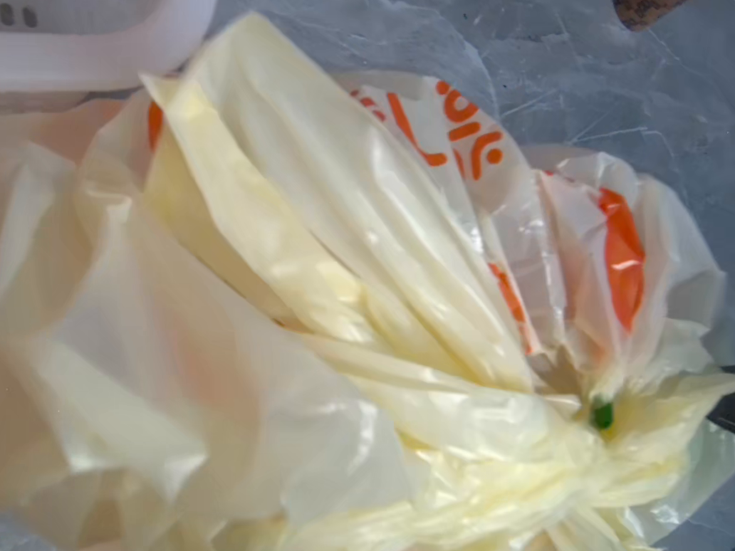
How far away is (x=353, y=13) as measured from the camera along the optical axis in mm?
306

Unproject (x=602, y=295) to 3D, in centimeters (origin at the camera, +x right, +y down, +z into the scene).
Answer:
(6.2, 0.6, 15.4)

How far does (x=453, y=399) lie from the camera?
0.099 metres

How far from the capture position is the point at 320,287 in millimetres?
88

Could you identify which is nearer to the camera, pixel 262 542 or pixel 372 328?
pixel 262 542

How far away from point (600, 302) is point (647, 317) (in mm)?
24

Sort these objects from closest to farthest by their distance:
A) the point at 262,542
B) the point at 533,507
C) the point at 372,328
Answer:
the point at 262,542 < the point at 372,328 < the point at 533,507

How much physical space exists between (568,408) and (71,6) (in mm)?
235

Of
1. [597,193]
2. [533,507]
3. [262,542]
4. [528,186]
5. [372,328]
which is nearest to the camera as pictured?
[262,542]

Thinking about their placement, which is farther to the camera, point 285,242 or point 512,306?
point 512,306

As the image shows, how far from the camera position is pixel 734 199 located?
51.8 centimetres

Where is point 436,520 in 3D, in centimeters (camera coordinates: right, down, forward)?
(1.3, 4.7, 10.3)

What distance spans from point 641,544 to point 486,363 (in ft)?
0.371

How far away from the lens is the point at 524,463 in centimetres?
11.7

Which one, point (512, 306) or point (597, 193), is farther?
point (597, 193)

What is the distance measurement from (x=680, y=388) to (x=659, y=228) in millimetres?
47

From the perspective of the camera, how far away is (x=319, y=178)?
0.088m

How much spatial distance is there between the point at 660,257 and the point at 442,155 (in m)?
0.088

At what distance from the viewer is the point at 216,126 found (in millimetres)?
77

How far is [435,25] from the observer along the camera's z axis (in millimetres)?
345

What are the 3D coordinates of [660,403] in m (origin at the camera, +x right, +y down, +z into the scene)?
(0.083, 0.036, 0.168)

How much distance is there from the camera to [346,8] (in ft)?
0.998

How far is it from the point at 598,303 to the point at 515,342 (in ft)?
0.156
